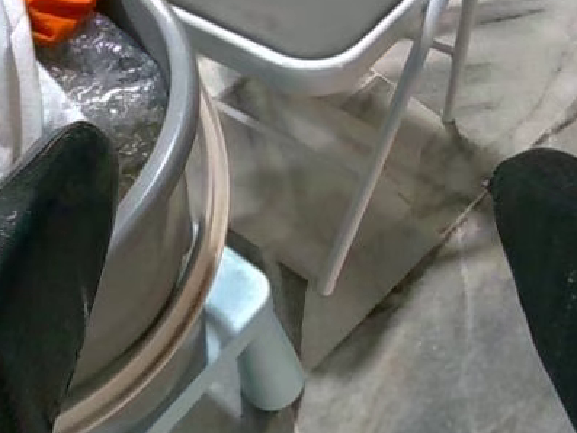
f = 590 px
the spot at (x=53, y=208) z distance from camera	7.3 cm
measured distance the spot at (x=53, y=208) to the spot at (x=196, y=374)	52.6 cm
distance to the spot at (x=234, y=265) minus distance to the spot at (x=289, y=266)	-30.6 cm
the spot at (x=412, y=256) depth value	93.0 cm
